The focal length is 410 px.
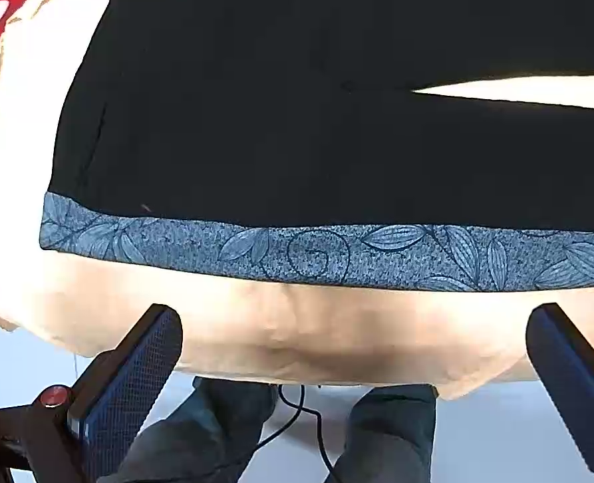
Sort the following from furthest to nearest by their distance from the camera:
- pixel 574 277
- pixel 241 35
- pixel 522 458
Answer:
pixel 522 458
pixel 241 35
pixel 574 277

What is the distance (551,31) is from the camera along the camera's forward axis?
1.025 ft

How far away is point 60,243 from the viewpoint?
1.181ft

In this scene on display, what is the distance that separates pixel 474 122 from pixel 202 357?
0.340 meters

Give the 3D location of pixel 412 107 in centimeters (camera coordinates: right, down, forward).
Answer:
(9.8, -11.4, 32.7)

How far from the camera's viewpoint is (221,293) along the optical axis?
1.216 feet

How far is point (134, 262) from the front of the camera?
0.355 meters

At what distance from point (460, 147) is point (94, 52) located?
1.313 ft

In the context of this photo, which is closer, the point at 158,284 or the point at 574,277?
the point at 574,277

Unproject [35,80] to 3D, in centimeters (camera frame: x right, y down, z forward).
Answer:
(-33.9, -18.6, 41.2)

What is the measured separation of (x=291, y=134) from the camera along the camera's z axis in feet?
1.113

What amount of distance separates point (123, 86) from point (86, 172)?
94mm

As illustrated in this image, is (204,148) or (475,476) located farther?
(475,476)

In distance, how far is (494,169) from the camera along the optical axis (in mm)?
307

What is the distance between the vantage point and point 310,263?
333 mm

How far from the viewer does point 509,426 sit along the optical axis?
0.777m

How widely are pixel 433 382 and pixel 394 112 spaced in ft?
0.870

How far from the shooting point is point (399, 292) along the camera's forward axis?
33.7cm

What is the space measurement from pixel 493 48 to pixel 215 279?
33.9 cm

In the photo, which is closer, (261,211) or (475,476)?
(261,211)

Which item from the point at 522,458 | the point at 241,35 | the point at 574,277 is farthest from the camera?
the point at 522,458

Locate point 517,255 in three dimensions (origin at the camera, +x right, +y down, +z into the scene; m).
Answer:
(0.179, 0.016, 0.301)

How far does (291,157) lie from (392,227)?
0.100 metres
